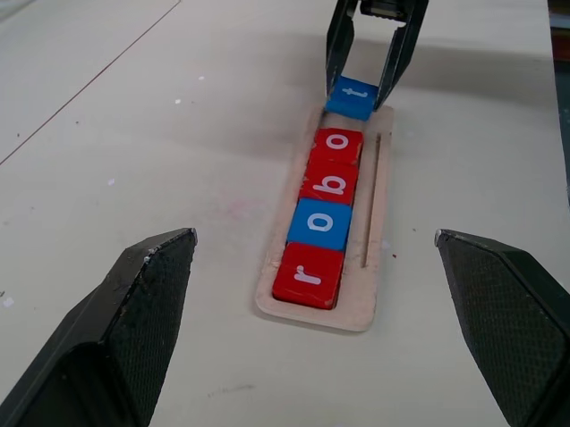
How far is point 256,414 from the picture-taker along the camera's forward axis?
0.144 meters

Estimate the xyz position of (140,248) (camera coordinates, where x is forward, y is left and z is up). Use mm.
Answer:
(78, 32, -8)

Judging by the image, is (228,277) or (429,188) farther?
(429,188)

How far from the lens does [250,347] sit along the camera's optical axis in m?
0.161

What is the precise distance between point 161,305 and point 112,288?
13mm

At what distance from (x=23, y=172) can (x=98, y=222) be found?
0.079 metres

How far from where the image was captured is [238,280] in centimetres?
18.1

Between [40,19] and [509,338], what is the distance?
1.582 ft

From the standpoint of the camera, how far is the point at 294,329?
0.544 ft

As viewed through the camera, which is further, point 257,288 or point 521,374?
point 257,288

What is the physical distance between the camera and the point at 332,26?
0.762ft

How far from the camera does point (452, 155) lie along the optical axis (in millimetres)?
225

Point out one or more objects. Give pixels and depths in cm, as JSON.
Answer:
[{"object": "wooden tray", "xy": [365, 303], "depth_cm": 16.8}]

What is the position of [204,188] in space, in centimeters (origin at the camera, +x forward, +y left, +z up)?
(21.9, 5.0, 1.6)

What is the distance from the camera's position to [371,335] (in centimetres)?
16.1

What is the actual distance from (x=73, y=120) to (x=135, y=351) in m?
0.259

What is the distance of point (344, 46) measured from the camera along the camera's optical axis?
0.236 m

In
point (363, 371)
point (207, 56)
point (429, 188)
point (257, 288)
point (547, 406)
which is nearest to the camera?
point (547, 406)
